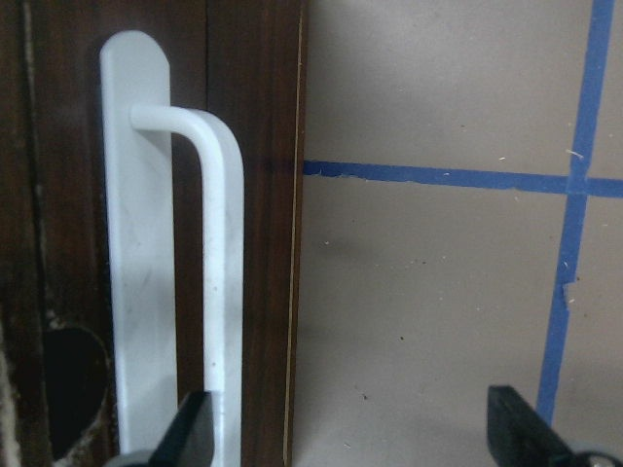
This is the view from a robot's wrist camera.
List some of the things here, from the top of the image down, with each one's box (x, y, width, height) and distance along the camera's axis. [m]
- dark brown wooden door: [0, 0, 304, 467], 0.203 m
- blue tape: [536, 0, 78, 424], 0.231 m
- white door handle: [100, 31, 143, 436], 0.133 m
- blue tape: [303, 161, 265, 33], 0.247 m

